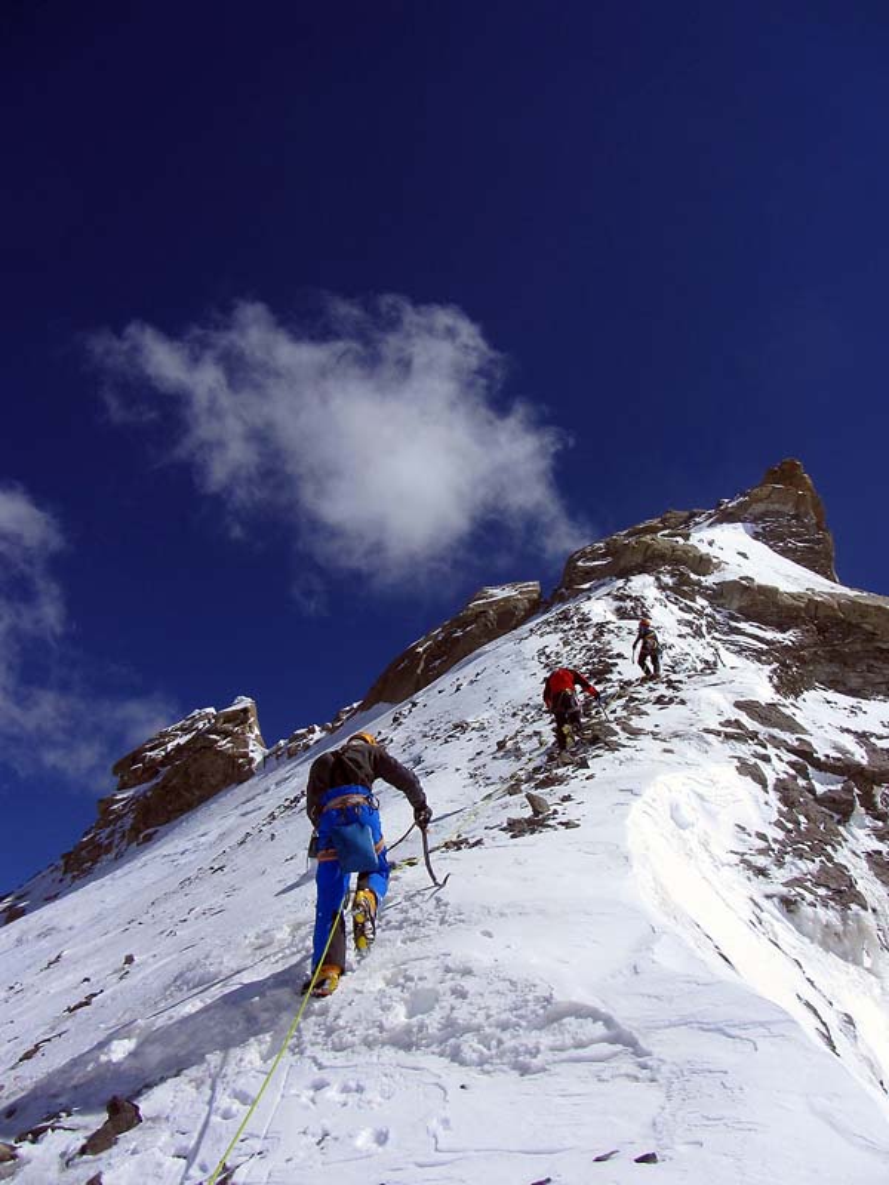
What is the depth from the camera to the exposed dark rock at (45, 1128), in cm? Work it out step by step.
Opposite edges: (13, 1141), (69, 1115)
Real size across the line of sight ≈ 37.2 cm
Size in the image = √((69 - 13)² + (1141 - 1115)²) = 62 px
Focal length ≈ 730 px
Depth = focal length × real size / size in the image = 730 × 37.2 / 62 = 438.0 cm
